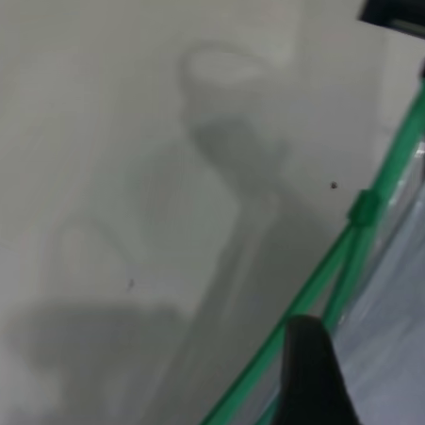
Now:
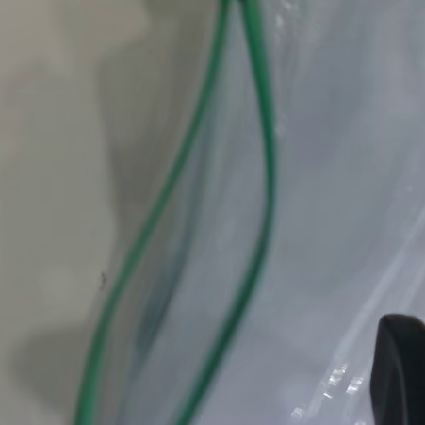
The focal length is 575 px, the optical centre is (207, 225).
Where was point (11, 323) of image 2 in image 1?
[53, 299]
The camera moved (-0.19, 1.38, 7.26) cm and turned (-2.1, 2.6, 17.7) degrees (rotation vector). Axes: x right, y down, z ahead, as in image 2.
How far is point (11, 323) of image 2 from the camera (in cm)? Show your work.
Same point in image 1: (53, 299)
Lens distortion: small
Corrected for the turn = (53, 299) rotated by (2.1, -2.6, -17.7) degrees = (53, 326)
Shift in x = 53 − 11 = 42 px
Pixels from centre = 53 − 207 = -154 px
Depth = (focal length × move right − pixels from centre × move ahead) / shift = (575 × (-0.19) − (-154) × 7.26) / 42 = (-109.25 − (-1118.04)) / 42 = 1008.79 / 42 = 24.0 cm
